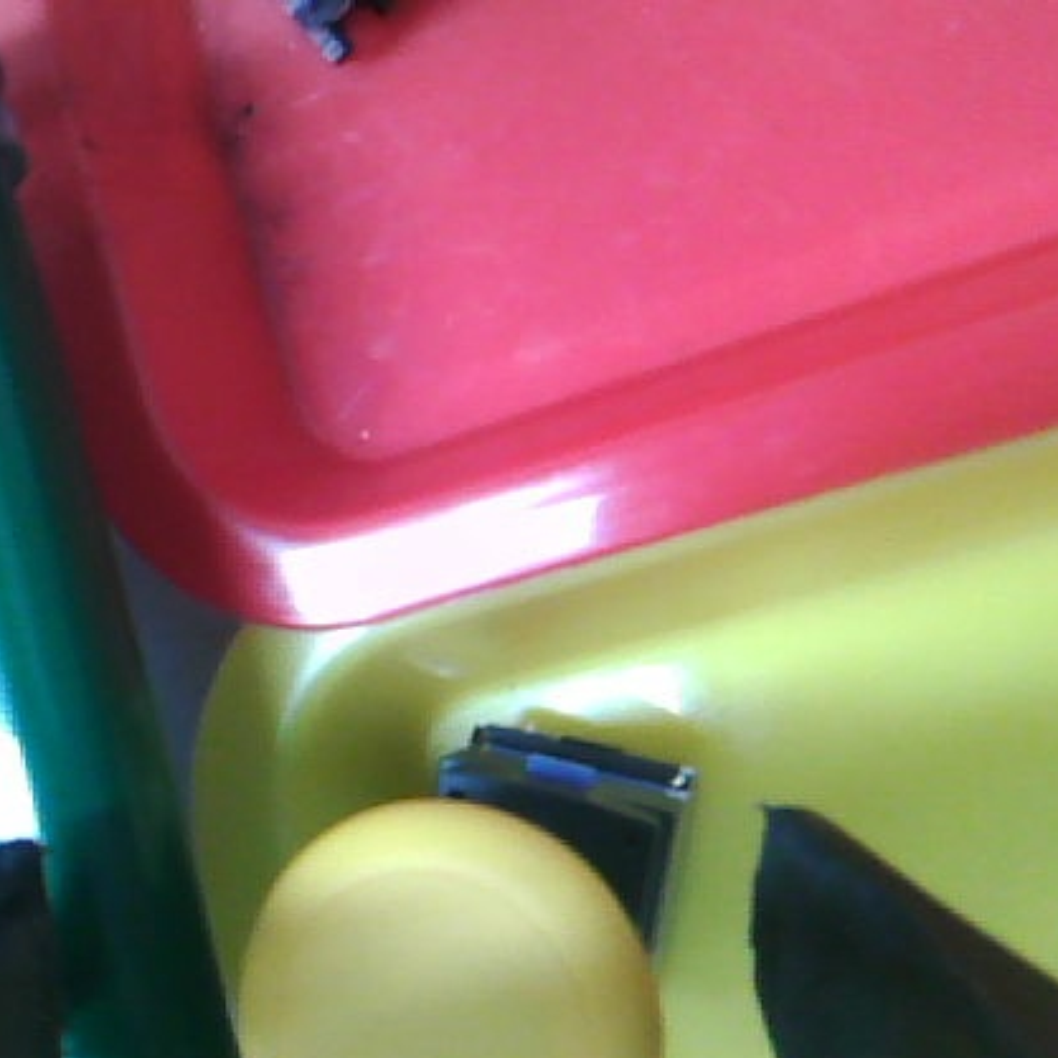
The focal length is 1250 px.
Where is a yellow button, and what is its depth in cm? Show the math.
Location: (452, 1021)
Edge pixels: (239, 1008), (658, 1008)
Size in pixels = 658 - 239 = 419 px
Physical size ≈ 3.7 cm
Depth = focal length * physical size / size in pixels = 1250 * 3.7 / 419 = 11.0 cm
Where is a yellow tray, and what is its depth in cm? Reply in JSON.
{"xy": [952, 658], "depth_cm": 16.8}
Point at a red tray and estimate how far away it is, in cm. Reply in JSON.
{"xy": [526, 290], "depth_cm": 18.2}
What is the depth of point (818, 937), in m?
0.100
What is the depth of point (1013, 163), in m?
0.164
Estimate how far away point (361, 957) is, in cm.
11.0
